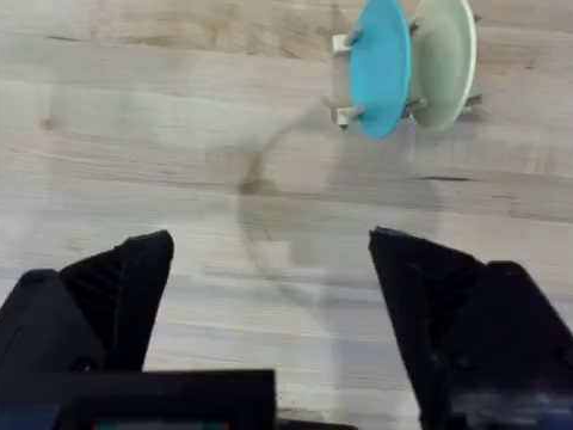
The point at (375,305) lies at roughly 46.6 cm from the camera.
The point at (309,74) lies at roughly 42.9 cm from the camera.
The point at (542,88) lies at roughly 43.7 cm from the camera.
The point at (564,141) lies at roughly 44.5 cm from the camera.
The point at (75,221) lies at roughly 44.4 cm from the camera.
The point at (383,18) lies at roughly 34.5 cm from the camera.
